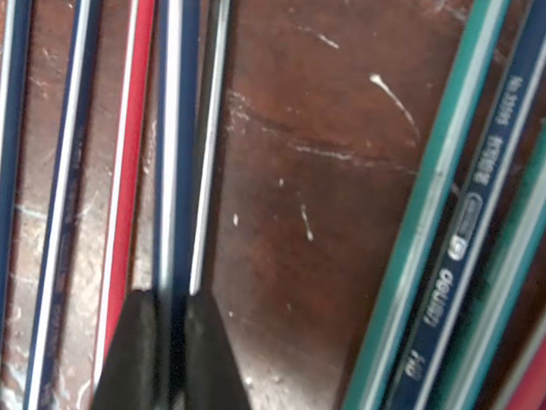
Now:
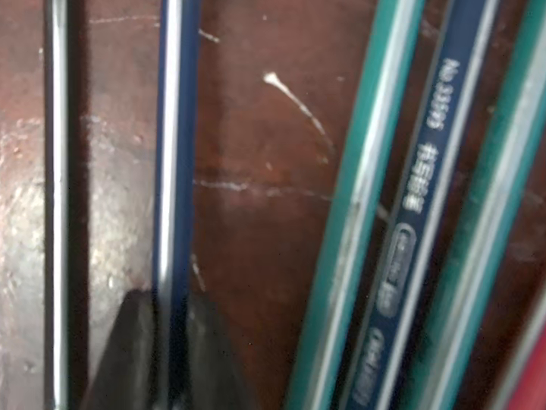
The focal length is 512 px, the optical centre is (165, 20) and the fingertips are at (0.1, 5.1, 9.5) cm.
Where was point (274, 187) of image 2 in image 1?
[372, 160]
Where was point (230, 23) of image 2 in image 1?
[348, 35]
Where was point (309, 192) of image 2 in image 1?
[399, 166]
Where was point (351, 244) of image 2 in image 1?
[432, 203]
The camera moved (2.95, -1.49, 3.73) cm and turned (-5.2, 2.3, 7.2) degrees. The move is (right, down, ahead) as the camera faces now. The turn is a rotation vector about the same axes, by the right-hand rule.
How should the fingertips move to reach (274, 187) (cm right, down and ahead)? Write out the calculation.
Match in image 1: (372, 160)
Lens distortion: small
With the camera's turn undone = (372, 160) rotated by (5.2, -2.3, -7.2) degrees = (357, 85)
Shift in y = 85 − 187 = -102 px
Pixels from centre = 85 − 20 = 65 px
Depth = (focal length × move down − pixels from centre × move ahead) ÷ shift = (512 × (-1.49) − 65 × 3.73) ÷ (-102) = (-762.88 − 242.45) ÷ (-102) = -1005.33 ÷ (-102) = 9.9 cm
Right of the camera ≈ 2.1 cm
Down from the camera ≈ 3.0 cm
Offset = (right, down, depth) − fingertips = (2.1, 3.0, 9.9) − (0.1, 5.1, 9.5) = (2.0, -2.1, 0.4) cm
Between the fingers? maybe
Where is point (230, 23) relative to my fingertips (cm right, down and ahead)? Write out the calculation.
Match in image 1: (348, 35)
Lens distortion: small
With the camera's turn undone = (348, 35) rotated by (5.2, -2.3, -7.2) degrees = (323, -33)
Shift in x = 323 − 230 = 93 px
Pixels from centre = 323 − 165 = 158 px
Depth = (focal length × move right − pixels from centre × move ahead) ÷ shift = (512 × 2.95 − 158 × 3.73) ÷ 93 = (1510.4 − 589.34) ÷ 93 = 921.06 ÷ 93 = 9.9 cm
Right of the camera = (x − centre x) × depth ÷ focal length = (230 − 165) × 9.9 ÷ 512 = 1.3 cm
Down from the camera = (y − centre y) × depth ÷ focal length = (23 − 20) × 9.9 ÷ 512 = 0.1 cm
Offset = (right, down, depth) − fingertips = (1.3, 0.1, 9.9) − (0.1, 5.1, 9.5) = (1.2, -5.0, 0.4) cm
Between the fingers? no
